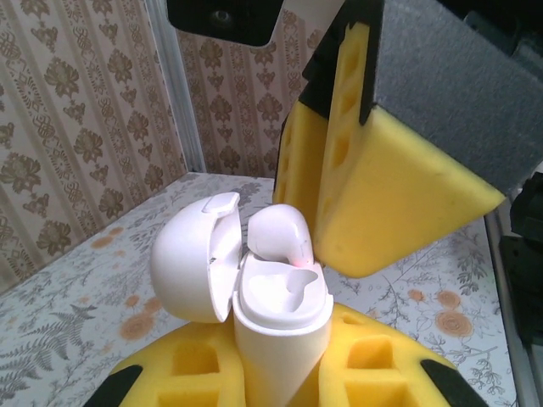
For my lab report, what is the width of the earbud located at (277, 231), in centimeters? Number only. 1.6
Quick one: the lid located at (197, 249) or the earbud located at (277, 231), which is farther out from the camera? earbud
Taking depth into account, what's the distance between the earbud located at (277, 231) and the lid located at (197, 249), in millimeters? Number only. 27
